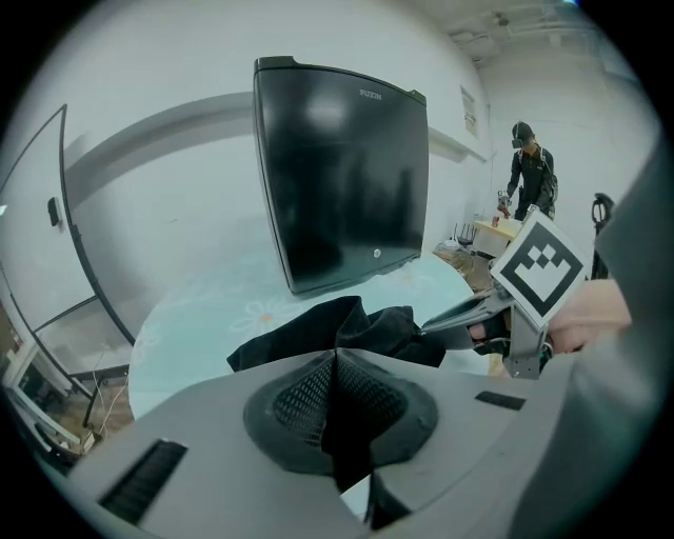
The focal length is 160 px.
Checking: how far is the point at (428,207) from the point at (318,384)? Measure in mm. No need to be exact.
1689
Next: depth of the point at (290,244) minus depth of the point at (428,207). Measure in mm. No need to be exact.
-1067
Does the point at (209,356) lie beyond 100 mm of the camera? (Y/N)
Y
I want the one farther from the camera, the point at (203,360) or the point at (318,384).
point at (203,360)
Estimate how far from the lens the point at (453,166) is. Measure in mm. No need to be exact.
1306
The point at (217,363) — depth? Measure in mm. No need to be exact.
213
